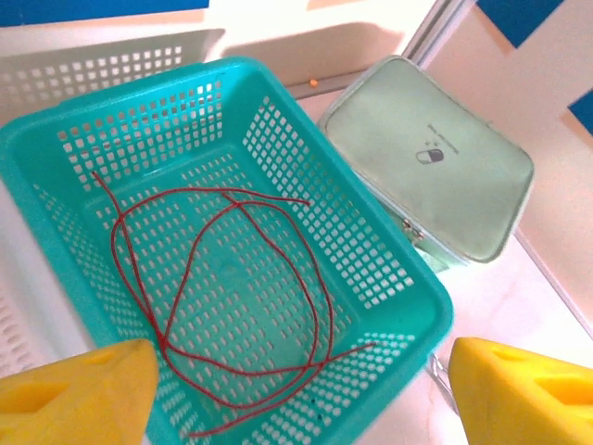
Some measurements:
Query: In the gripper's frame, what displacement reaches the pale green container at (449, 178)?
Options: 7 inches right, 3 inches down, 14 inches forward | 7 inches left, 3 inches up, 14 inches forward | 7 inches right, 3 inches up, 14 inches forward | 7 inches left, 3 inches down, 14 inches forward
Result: 7 inches right, 3 inches down, 14 inches forward
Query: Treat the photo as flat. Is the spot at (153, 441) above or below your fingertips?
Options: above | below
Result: below
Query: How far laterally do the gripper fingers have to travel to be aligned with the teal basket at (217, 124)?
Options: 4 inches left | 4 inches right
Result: 4 inches left
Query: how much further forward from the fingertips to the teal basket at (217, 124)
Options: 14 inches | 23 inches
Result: 14 inches
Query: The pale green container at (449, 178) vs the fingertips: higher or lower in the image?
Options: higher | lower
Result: higher
